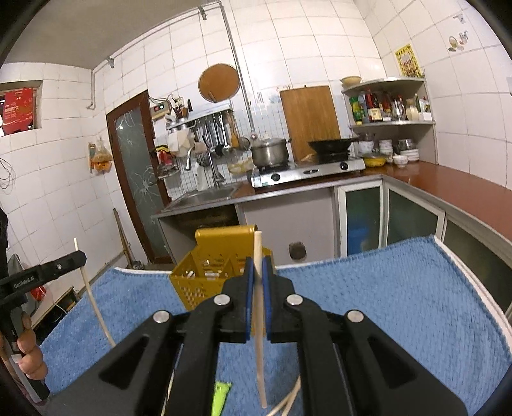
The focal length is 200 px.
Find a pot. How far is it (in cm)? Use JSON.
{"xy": [271, 152], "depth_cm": 121.0}
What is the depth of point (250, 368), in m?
0.219
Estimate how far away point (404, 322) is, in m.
0.210
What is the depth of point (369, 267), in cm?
36.5
